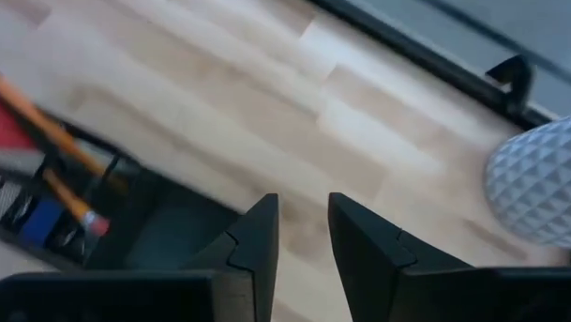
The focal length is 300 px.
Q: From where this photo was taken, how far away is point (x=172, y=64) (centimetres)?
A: The camera is 34.1 cm from point (x=172, y=64).
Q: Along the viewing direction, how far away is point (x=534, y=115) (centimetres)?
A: 36.6 cm from the camera.
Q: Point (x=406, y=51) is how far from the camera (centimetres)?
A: About 37.5 cm from the camera.
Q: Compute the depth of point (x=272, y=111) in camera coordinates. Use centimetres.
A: Somewhere near 34.3 cm.
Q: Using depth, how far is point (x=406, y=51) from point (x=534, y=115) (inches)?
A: My estimate is 6.7 in.
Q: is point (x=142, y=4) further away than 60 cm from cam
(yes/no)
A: no
